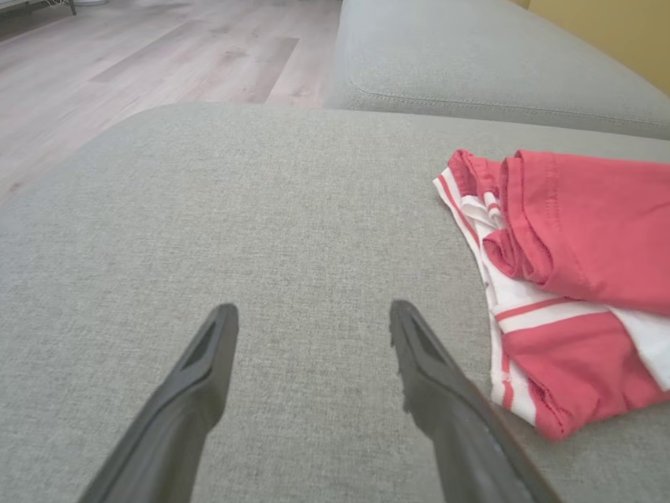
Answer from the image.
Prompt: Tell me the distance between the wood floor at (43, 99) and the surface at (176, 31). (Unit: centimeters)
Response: roughly 107.6 cm

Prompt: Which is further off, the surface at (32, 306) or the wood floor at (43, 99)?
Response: the wood floor at (43, 99)

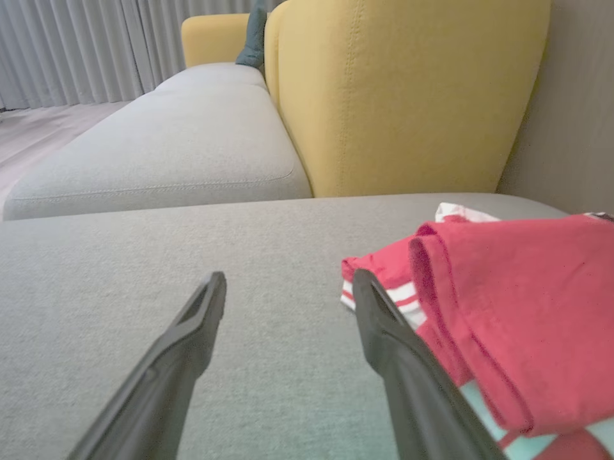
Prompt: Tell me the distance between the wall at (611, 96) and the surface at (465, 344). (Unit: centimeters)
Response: roughly 44.1 cm

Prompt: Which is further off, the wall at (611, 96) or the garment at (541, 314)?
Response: the wall

